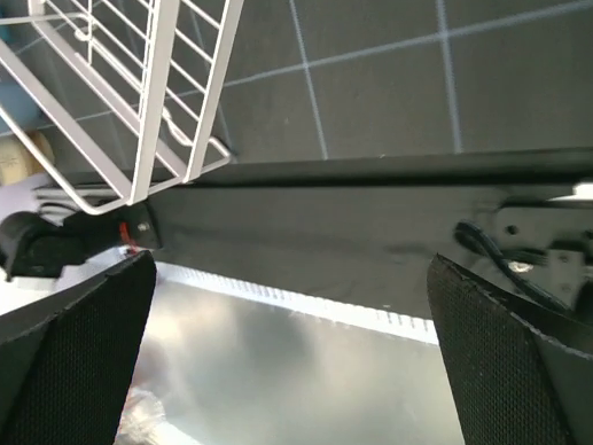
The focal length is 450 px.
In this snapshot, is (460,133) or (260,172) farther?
(260,172)

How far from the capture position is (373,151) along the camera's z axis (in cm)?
31.3

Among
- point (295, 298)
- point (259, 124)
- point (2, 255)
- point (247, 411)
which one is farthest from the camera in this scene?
point (247, 411)

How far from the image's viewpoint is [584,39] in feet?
0.683

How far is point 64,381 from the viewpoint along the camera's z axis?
93 millimetres

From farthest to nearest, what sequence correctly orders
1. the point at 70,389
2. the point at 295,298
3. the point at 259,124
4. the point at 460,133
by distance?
the point at 295,298 > the point at 259,124 > the point at 460,133 > the point at 70,389

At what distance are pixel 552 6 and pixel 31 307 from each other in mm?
246

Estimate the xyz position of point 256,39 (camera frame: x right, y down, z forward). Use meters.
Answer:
(-0.031, -0.140, 0.338)

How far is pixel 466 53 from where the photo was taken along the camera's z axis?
0.804 ft

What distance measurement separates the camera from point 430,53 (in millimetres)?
258

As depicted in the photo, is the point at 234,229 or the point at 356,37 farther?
the point at 234,229

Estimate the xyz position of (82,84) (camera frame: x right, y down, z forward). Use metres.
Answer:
(-0.265, -0.171, 0.544)

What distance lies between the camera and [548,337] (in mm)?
80

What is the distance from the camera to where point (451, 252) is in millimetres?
302

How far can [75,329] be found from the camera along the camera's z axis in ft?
0.316

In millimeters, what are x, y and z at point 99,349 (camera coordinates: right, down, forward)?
(-47, 30, 108)

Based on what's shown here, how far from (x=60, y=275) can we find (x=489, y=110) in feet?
1.657

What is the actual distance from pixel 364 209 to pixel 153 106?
0.539 feet

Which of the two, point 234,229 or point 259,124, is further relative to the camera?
point 234,229

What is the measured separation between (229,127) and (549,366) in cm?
35.4

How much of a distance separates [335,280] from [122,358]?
0.277 m

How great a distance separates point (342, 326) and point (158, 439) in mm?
701

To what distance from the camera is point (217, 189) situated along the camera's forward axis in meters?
0.447
